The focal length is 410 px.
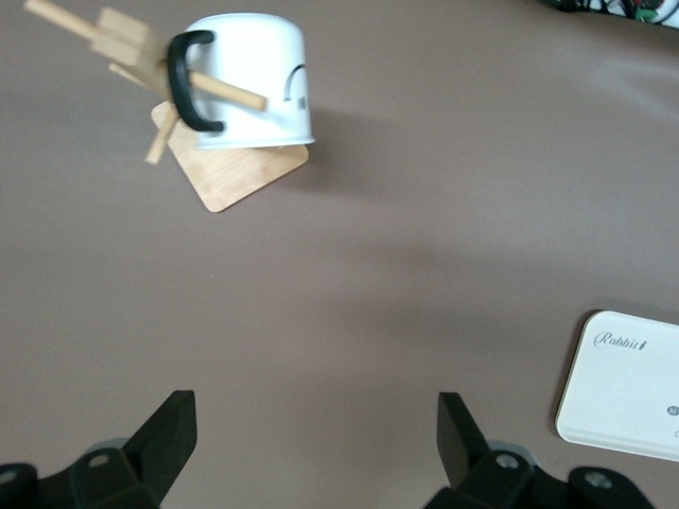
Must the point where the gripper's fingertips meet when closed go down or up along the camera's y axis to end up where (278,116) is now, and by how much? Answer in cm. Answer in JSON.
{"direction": "up", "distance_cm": 16.1}

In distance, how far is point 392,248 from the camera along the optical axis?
0.604 m

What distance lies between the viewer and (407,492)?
65.8 cm

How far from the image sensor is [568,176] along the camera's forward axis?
0.607m

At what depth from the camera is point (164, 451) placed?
0.125m

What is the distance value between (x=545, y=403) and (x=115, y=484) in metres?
0.698

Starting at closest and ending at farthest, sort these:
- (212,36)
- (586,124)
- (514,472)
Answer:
(514,472) → (212,36) → (586,124)

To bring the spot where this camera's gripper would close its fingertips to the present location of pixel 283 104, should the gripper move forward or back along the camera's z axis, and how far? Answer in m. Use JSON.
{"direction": "forward", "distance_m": 0.118}

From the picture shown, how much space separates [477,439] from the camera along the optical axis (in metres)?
0.118

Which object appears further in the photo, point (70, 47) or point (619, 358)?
point (619, 358)

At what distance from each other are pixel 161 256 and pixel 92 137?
0.605 feet

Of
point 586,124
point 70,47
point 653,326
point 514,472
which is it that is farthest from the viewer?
point 653,326

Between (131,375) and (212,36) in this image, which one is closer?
(212,36)

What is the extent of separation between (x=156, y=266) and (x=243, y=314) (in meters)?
0.141

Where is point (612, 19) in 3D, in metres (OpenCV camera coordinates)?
(0.385, -0.342, 0.583)

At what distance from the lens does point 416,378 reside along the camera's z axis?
2.076ft

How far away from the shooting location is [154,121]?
554 mm

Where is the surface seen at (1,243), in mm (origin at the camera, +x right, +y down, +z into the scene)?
(-474, -22, 566)

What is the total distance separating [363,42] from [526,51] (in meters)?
0.234

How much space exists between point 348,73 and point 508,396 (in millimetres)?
544

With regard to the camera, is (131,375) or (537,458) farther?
(537,458)

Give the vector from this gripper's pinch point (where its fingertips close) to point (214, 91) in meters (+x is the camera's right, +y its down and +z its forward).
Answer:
(-0.069, -0.166, 0.090)

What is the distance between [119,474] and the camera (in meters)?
0.099

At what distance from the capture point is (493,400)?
647 mm

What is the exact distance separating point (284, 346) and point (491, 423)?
35.2 cm

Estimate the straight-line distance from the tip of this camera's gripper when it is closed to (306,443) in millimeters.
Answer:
524

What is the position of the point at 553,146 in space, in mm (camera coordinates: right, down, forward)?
(309, -165, 600)
